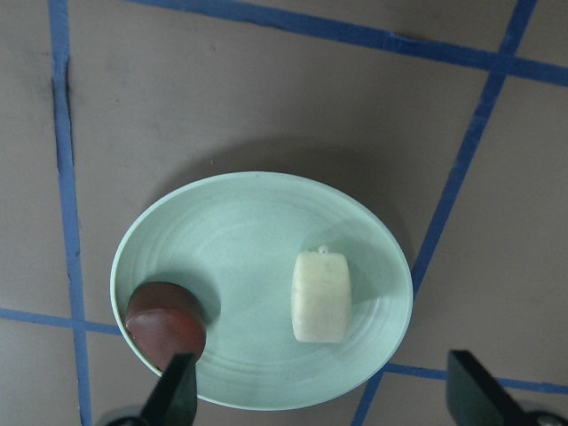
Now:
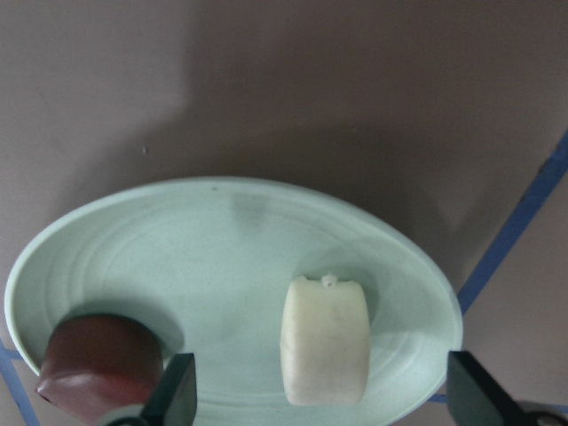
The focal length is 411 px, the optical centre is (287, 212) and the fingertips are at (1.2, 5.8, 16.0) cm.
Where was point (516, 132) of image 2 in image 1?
[431, 150]
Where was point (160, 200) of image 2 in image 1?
[219, 192]
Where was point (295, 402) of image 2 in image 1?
[300, 334]
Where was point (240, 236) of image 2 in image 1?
[266, 221]
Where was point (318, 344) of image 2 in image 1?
[317, 285]
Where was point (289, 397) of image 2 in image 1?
[297, 329]
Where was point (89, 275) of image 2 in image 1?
[163, 250]
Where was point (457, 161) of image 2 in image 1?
[400, 169]
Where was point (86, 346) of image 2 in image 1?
[158, 297]
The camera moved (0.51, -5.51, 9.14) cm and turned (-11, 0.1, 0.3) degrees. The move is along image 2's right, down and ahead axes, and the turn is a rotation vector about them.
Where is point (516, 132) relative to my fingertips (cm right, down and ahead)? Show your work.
Match in image 1: (431, 150)
Lens distortion: small
Corrected for the turn = (431, 150) rotated by (11, -0.1, -0.3) degrees = (437, 65)
Disparity in x = 437 - 516 = -79 px
Pixels from centre = 437 - 287 = 150 px
Depth = (focal length · move right - pixels from centre · move ahead) / disparity = (411 · 0.51 - 150 · 9.14) / (-79) = (209.61 - 1371) / (-79) = -1161.39 / (-79) = 14.7 cm
Right of the camera = (x - centre x) · depth / focal length = (516 - 287) · 14.7 / 411 = 8.2 cm
Down from the camera = (y - centre y) · depth / focal length = (132 - 212) · 14.7 / 411 = -2.9 cm
From the fingertips = (right, down, depth) - fingertips = (8.2, -2.9, 14.7) - (1.2, 5.8, 16.0) = (7.0, -8.7, -1.3) cm
Between the fingers? no
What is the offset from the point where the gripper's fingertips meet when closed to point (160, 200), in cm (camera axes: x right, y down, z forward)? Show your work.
Match in image 1: (219, 192)
Lens distortion: small
Corrected for the turn = (219, 192) rotated by (11, -0.1, -0.3) degrees = (216, 112)
Disparity in y = 112 - 200 = -88 px
Pixels from centre = 112 - 212 = -100 px
Depth = (focal length · move down - pixels from centre · move ahead) / disparity = (411 · (-5.51) - (-100) · 9.14) / (-88) = (-2264.61 - (-914)) / (-88) = -1350.61 / (-88) = 15.3 cm
Right of the camera = (x - centre x) · depth / focal length = (160 - 287) · 15.3 / 411 = -4.7 cm
Down from the camera = (y - centre y) · depth / focal length = (200 - 212) · 15.3 / 411 = -0.4 cm
From the fingertips = (right, down, depth) - fingertips = (-4.7, -0.4, 15.3) - (1.2, 5.8, 16.0) = (-5.9, -6.2, -0.7) cm
Between the fingers? no
